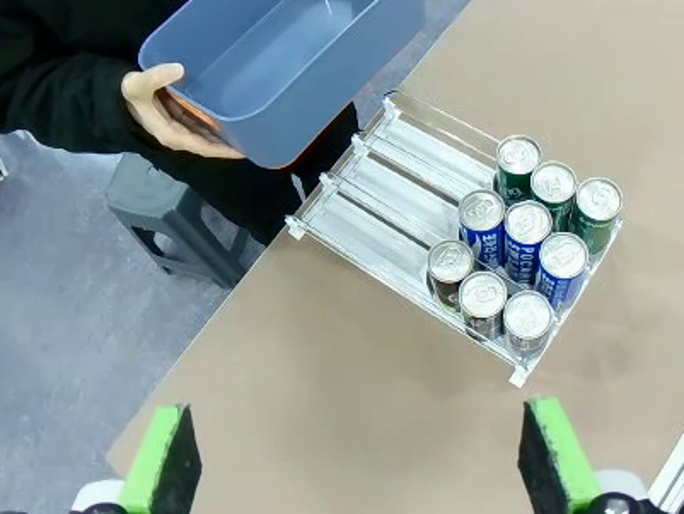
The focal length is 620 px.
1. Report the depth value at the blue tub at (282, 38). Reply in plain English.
The blue tub at (282, 38) has a depth from the camera of 678 mm.
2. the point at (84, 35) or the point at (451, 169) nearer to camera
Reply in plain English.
Between the point at (84, 35) and the point at (451, 169), the lens is nearest to the point at (84, 35).
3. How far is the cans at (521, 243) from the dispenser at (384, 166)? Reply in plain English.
As the crow flies, the cans at (521, 243) to the dispenser at (384, 166) is 290 mm.
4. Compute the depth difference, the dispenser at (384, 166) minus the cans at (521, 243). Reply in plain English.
With the cans at (521, 243) set to zero depth, the dispenser at (384, 166) sits at 233 mm.
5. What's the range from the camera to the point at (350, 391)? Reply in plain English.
The picture puts the point at (350, 391) at a depth of 760 mm.
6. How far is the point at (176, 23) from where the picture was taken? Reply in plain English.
The range from the camera to the point at (176, 23) is 605 mm.
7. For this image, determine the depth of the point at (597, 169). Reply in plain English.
From where the picture was taken, the point at (597, 169) is about 784 mm away.
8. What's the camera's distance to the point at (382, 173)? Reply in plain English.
The point at (382, 173) has a depth from the camera of 858 mm.
